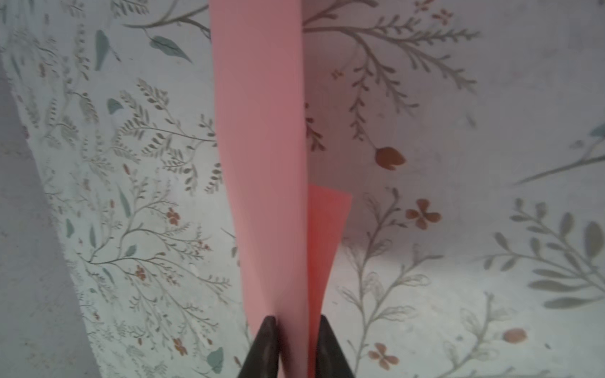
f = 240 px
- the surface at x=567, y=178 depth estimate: 8 cm
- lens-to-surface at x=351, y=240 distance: 12 cm
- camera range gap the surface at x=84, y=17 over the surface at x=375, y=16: 9 cm
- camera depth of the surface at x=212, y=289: 18 cm
